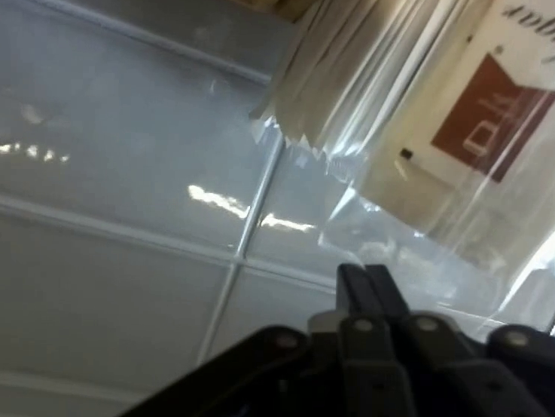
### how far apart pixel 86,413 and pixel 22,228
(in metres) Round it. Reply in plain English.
Pixel 22,228 lies at a distance from pixel 86,413 of about 0.12 metres.

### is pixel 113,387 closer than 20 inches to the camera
Yes.

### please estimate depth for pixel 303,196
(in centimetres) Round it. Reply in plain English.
In camera coordinates, pixel 303,196 has a depth of 33 centimetres.

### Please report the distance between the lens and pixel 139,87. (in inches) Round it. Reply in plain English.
The distance between the lens and pixel 139,87 is 11 inches.

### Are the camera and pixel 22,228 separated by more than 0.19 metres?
Yes.

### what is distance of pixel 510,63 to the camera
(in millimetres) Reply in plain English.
From where the picture was taken, pixel 510,63 is about 183 millimetres away.

